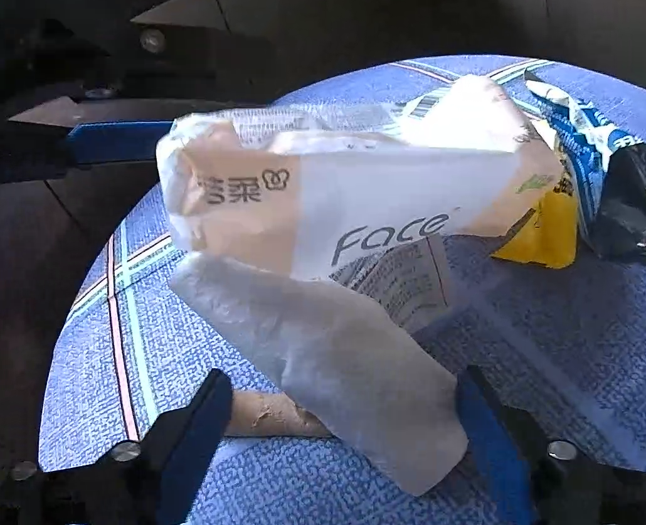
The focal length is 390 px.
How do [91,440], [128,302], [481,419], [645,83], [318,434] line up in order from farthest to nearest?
[645,83] > [128,302] > [91,440] > [318,434] > [481,419]

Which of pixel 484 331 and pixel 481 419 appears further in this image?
pixel 484 331

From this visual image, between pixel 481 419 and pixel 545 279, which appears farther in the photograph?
pixel 545 279

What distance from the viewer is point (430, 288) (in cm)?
14.7

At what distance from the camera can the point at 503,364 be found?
0.451 ft

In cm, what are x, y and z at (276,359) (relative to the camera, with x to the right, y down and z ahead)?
(-1.5, 3.1, 12.2)

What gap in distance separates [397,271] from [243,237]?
2.31 inches

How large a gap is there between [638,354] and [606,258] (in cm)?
5.4

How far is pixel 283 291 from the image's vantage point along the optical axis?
119mm

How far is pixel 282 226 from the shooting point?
0.106 metres

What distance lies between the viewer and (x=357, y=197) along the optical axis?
107 millimetres

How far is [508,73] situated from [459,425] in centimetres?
33.4

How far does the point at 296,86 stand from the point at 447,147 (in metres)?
0.606

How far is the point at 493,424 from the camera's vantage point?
82 mm

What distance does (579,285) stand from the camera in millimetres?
149

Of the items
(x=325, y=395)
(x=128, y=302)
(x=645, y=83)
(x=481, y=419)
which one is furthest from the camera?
(x=645, y=83)

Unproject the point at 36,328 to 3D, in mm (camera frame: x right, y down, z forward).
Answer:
(-390, 84, 411)

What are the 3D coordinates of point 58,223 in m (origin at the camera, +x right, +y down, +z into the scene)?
(-0.343, -0.054, 0.412)

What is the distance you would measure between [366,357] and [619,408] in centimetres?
10.4

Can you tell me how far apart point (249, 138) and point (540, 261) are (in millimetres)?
134

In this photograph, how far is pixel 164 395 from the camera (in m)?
0.171

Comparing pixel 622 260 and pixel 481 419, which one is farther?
pixel 622 260

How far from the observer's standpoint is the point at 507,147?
0.116 metres
